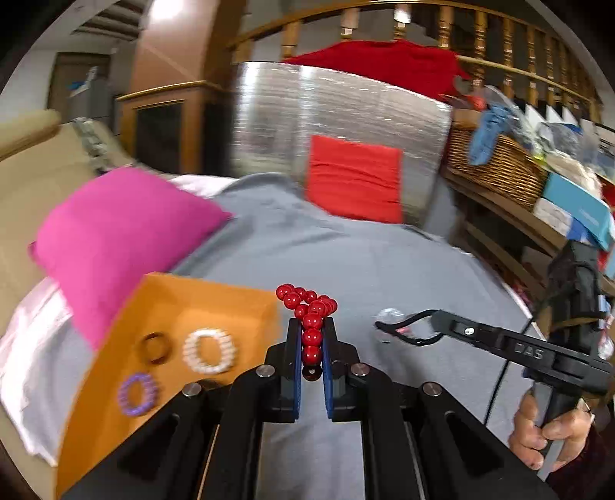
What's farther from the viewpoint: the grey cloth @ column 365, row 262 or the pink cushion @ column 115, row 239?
grey cloth
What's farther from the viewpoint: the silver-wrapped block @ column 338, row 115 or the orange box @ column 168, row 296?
silver-wrapped block
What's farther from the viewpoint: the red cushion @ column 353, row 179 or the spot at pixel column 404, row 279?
red cushion @ column 353, row 179
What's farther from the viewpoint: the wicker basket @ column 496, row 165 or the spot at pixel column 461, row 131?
spot at pixel column 461, row 131
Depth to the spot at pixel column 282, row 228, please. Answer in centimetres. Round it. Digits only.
59
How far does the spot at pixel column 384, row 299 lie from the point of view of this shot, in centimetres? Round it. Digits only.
42
